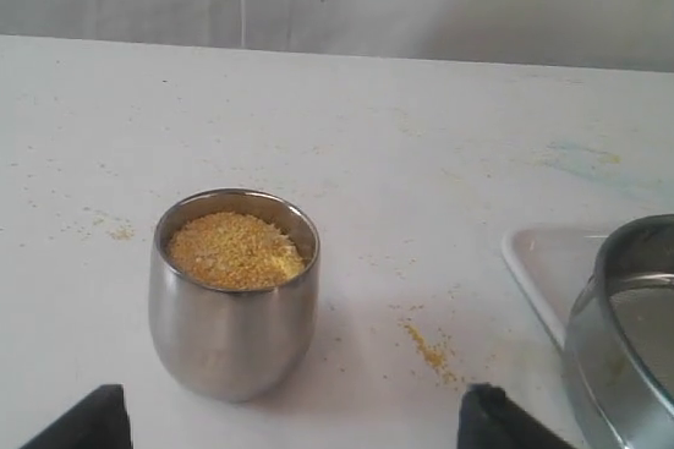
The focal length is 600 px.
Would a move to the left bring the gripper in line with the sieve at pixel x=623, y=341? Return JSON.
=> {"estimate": false}
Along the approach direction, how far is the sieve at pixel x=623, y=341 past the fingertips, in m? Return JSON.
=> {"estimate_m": 0.123}
